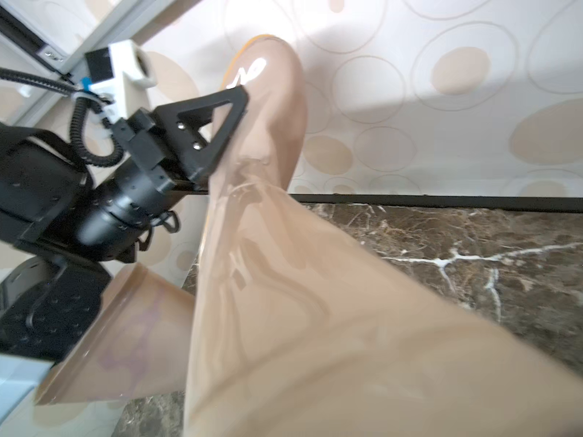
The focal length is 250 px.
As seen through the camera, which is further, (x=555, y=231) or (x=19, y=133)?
(x=555, y=231)

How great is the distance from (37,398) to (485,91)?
1.966ft

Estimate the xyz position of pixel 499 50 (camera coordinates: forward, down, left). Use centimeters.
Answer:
(24.2, -16.4, -21.8)

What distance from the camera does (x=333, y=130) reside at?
0.425m

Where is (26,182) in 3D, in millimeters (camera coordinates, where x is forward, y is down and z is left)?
(184, -24, 187)

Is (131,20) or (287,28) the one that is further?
(131,20)

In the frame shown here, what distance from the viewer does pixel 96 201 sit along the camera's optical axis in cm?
22.7

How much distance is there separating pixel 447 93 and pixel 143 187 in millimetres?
361

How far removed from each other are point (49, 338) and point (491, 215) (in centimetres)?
54.5

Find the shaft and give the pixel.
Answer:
(297, 302)

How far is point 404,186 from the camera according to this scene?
47.2 centimetres

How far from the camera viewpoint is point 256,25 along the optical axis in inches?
12.42

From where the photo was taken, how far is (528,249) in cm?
32.8

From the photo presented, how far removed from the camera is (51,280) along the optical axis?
202 millimetres

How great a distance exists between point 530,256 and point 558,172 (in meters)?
0.121

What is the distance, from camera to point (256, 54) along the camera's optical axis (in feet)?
0.748

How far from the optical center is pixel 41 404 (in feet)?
0.912

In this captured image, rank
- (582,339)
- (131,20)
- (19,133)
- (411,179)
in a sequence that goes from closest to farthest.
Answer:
(19,133)
(582,339)
(131,20)
(411,179)
